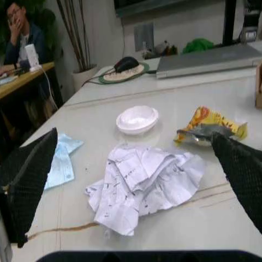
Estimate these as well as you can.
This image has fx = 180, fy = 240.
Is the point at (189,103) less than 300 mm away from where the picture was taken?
No
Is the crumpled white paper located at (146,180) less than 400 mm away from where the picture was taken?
Yes
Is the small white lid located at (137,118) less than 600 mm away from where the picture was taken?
Yes
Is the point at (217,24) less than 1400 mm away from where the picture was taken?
No
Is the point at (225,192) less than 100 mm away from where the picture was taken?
No
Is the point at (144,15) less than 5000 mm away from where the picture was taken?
Yes
